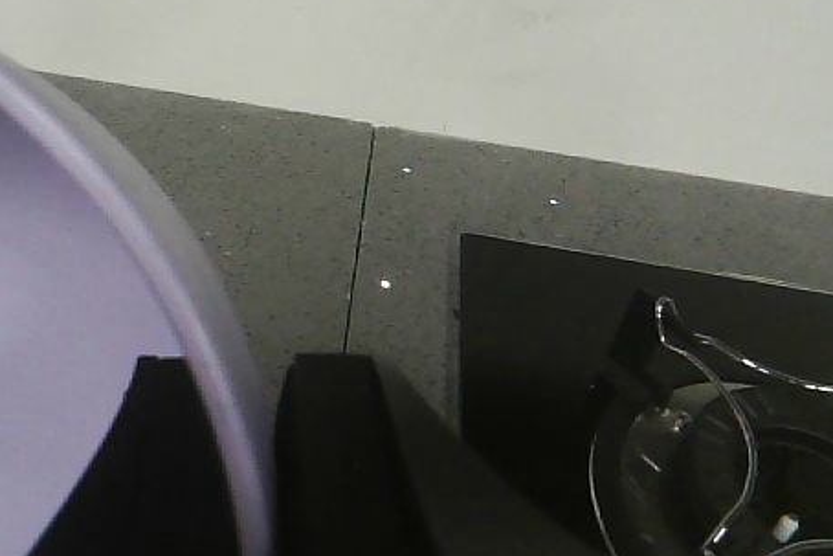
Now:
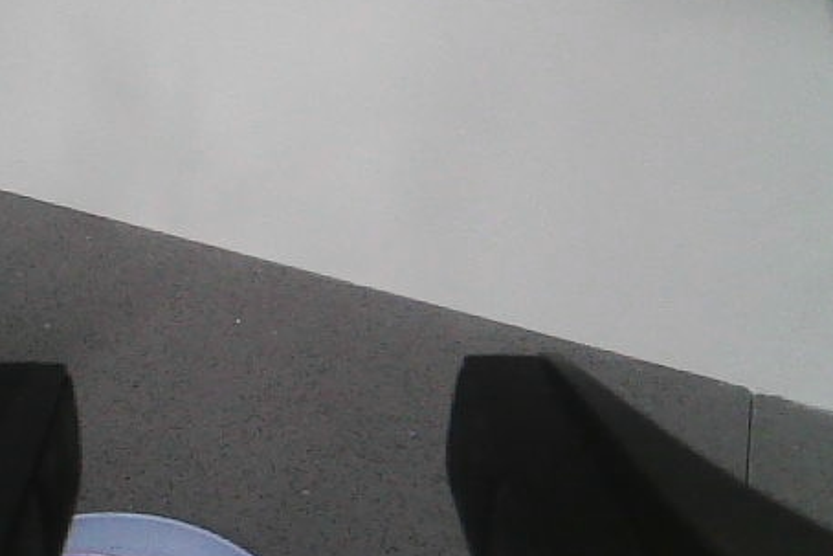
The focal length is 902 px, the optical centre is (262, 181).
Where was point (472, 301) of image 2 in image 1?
[124, 71]
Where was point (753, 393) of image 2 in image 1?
[375, 127]
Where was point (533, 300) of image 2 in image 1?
[180, 63]
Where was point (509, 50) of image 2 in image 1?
out of view
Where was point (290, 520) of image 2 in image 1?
out of view
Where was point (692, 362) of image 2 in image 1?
[324, 106]
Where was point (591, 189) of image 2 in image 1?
out of view
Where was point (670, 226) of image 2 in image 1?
out of view
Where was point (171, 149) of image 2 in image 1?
out of view
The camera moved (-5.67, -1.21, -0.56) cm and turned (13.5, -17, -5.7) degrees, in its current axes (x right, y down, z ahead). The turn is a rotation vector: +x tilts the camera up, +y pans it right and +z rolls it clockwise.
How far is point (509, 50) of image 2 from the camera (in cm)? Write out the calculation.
Same point in image 1: out of view, so can't triangulate
Estimated depth ≈ 58.1 cm
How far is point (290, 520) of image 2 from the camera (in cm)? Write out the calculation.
Same point in image 1: out of view, so can't triangulate
Estimated depth ≈ 49.9 cm
